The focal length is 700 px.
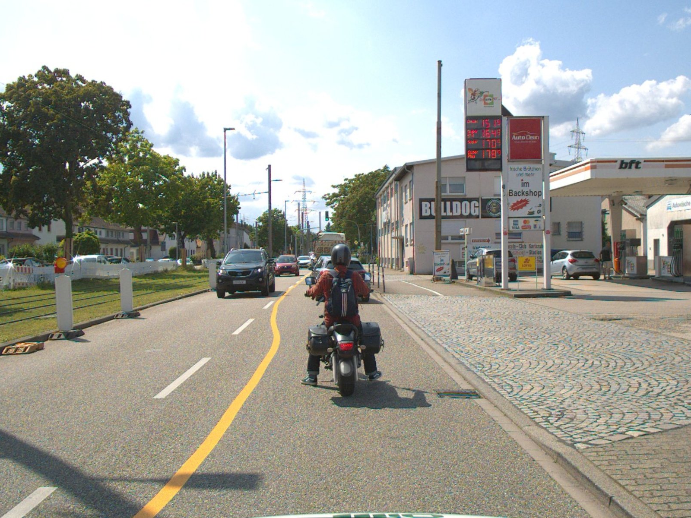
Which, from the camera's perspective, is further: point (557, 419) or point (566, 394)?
point (566, 394)

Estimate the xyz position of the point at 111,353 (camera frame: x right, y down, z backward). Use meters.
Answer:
(-3.81, 1.47, -11.38)

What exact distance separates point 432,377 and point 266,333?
5472 millimetres

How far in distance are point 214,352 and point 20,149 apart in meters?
32.2

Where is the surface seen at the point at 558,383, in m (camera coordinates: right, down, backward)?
(2.51, 1.40, -8.21)

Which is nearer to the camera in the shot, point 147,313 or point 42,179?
point 147,313

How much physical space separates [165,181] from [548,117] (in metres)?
40.6

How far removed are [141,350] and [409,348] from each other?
4450mm

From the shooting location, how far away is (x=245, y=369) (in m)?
9.46

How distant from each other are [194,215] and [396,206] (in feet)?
73.4

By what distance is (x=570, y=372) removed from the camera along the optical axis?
28.5ft

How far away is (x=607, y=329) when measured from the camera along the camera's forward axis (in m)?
13.0

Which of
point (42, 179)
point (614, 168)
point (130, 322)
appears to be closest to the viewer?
point (130, 322)

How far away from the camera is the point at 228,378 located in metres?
8.78

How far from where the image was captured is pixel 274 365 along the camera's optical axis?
9.81m

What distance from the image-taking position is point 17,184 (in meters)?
36.9

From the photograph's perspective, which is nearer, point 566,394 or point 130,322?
point 566,394

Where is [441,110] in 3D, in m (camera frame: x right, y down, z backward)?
(5.01, -7.43, -36.42)

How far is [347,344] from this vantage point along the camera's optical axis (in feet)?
24.1

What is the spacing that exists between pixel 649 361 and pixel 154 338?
863 centimetres

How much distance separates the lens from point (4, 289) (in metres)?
31.8

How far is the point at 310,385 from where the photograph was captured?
816 centimetres

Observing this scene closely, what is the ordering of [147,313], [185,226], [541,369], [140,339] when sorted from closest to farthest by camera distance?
[541,369] < [140,339] < [147,313] < [185,226]
